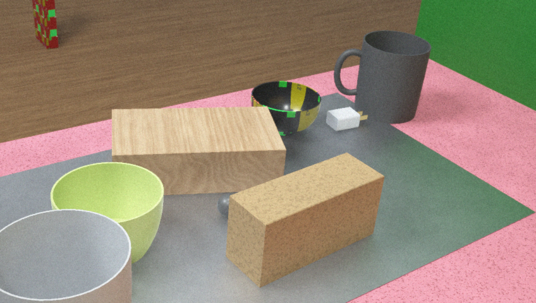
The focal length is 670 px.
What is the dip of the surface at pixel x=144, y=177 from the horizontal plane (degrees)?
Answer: 88
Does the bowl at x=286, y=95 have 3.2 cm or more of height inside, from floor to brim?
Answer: yes
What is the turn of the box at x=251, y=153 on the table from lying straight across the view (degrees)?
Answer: 11
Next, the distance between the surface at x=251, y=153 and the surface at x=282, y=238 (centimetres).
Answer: 15.6
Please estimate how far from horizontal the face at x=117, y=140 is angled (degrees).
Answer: 0
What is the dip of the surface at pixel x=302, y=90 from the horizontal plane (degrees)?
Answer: 87
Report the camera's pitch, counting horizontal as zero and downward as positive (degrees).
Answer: 30
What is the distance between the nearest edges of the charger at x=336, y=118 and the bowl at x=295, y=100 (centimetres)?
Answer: 2.4
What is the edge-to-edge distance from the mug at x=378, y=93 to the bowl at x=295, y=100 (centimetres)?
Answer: 5.8
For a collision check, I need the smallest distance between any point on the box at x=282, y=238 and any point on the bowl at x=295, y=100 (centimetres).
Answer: 14.9
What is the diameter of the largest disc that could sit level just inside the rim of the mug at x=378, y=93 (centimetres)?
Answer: 9.3
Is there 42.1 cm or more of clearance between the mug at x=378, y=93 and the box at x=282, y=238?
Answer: no
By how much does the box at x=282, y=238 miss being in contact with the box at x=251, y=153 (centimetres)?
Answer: 6.4
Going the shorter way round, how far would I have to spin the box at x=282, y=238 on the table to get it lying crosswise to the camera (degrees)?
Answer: 39
